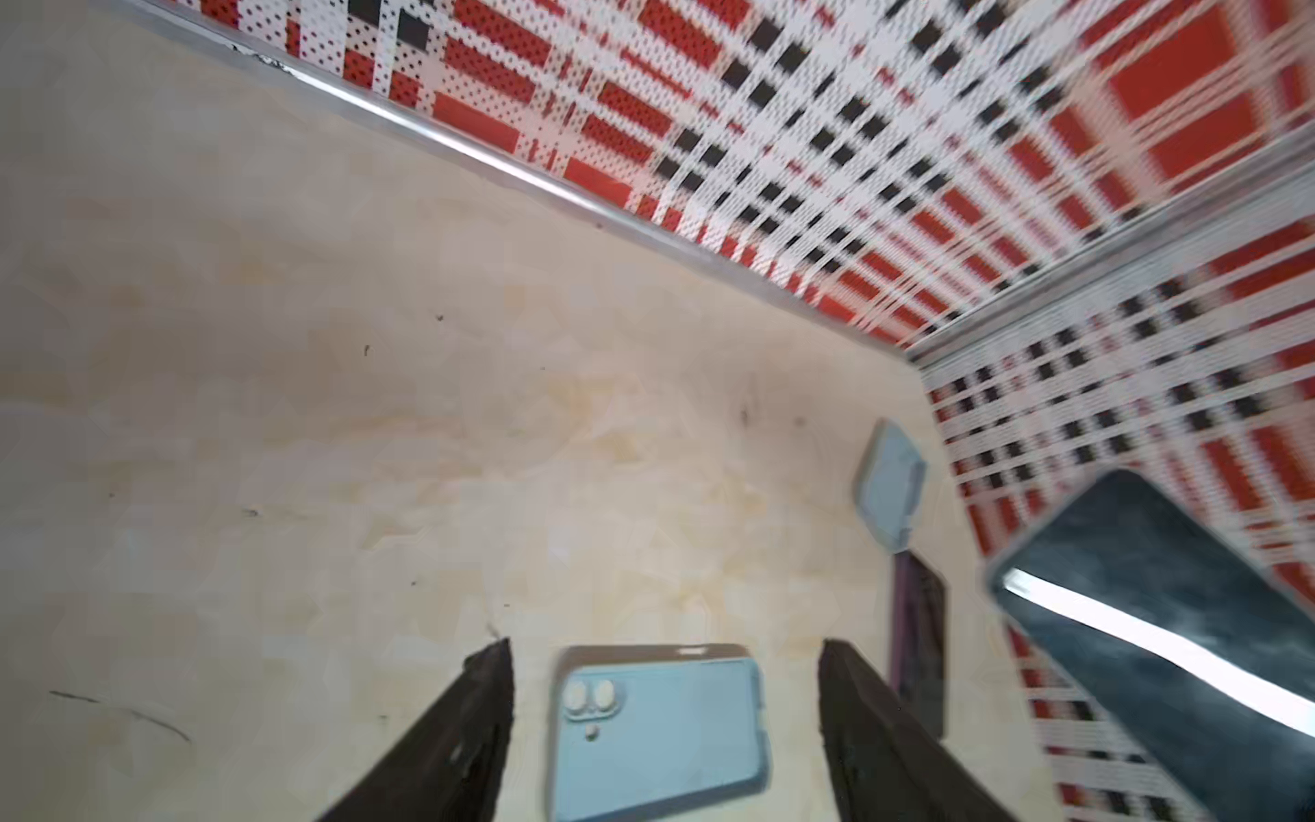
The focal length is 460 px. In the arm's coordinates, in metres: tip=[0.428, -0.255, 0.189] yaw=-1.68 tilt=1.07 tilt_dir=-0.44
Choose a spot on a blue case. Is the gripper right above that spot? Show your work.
Blue case: at (655, 757)
Spot straight below the gripper: (468, 681)
Offset right in the image ≈ 0.113 m
Offset up in the image ≈ -0.037 m
Image right, in the arm's axes = (cos(yaw), sin(yaw)) = (cos(-1.68), sin(-1.68)) = (-0.109, -0.994)
Image up, in the arm's axes = (-sin(yaw), cos(yaw)) = (0.994, -0.109)
Move = offset right * image right + offset up * image up = 0.113 * (-0.109, -0.994) + (-0.037) * (0.994, -0.109) = (-0.049, -0.108) m
New position = tip + move = (0.428, -0.255) + (-0.049, -0.108) = (0.379, -0.363) m
Distance to move = sqrt((-0.049)^2 + (-0.108)^2) = 0.119 m
Lined up (within 0.02 m)? 0.119 >= 0.02, so no
